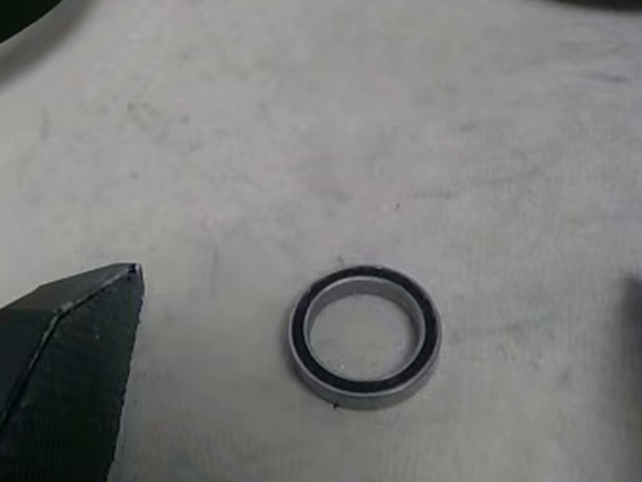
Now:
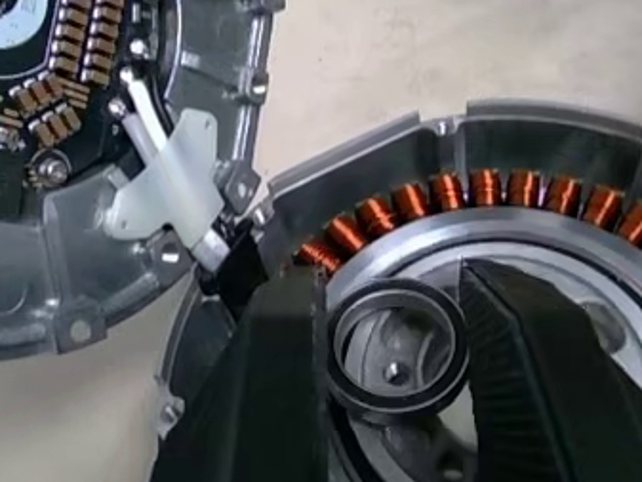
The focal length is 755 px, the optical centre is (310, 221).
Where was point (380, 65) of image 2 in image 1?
out of view
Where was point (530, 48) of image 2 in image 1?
out of view
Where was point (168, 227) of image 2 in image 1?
out of view
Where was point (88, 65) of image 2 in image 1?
out of view
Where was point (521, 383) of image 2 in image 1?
on the gripper
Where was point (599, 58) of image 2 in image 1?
out of view
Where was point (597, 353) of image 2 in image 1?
on the gripper
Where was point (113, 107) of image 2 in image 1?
out of view
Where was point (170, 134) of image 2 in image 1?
out of view
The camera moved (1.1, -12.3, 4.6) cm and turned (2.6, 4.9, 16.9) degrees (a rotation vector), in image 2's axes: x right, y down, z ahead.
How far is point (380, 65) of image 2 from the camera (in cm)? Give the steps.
Same point in image 1: out of view, so can't triangulate
Estimated depth: about 17.9 cm
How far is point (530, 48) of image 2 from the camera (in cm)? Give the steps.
Same point in image 1: out of view, so can't triangulate
Estimated depth: about 17.5 cm
